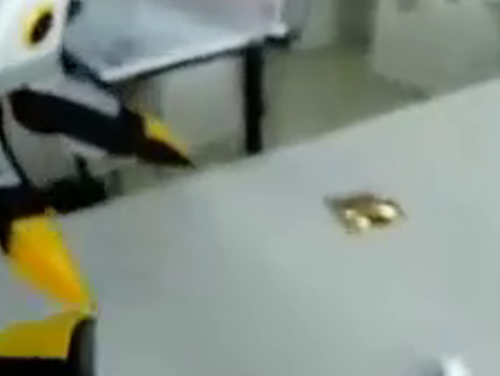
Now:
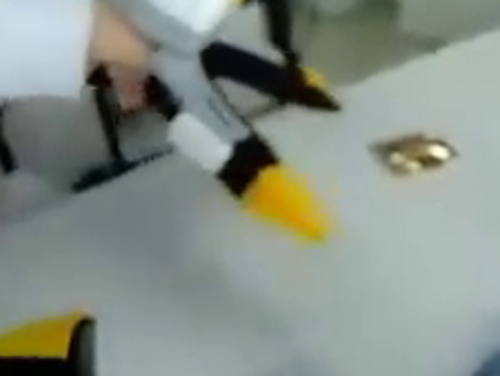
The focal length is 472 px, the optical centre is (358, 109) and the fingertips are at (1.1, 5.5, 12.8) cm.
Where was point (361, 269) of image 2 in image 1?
[309, 312]
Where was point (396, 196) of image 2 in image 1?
[345, 250]
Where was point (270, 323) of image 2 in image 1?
[228, 352]
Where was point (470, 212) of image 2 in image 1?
[410, 267]
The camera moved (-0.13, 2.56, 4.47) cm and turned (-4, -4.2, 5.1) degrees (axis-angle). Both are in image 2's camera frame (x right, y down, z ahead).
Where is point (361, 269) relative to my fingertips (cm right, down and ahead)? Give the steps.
In image 1: (309, 312)
Lens distortion: too large to triangulate
Depth ≈ 29.2 cm
Right of the camera ≈ 0.2 cm
Down from the camera ≈ 10.3 cm
Offset = (right, down, depth) - fingertips = (0.2, 10.3, 29.2) - (1.1, 5.5, 12.8) = (-0.9, 4.8, 16.4) cm
If I closed now, would that point be between the fingertips? no
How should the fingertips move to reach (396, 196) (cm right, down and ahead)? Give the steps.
In image 1: (345, 250)
Lens distortion: too large to triangulate
Depth ≈ 36.6 cm
Right of the camera = (x - centre x) · depth / focal length = (396 - 358) · 36.6 / 472 = 2.9 cm
Down from the camera = (y - centre y) · depth / focal length = (196 - 109) · 36.6 / 472 = 6.7 cm
Offset = (right, down, depth) - fingertips = (2.9, 6.7, 36.6) - (1.1, 5.5, 12.8) = (1.8, 1.2, 23.8) cm
If I closed now, would that point be between the fingertips? no
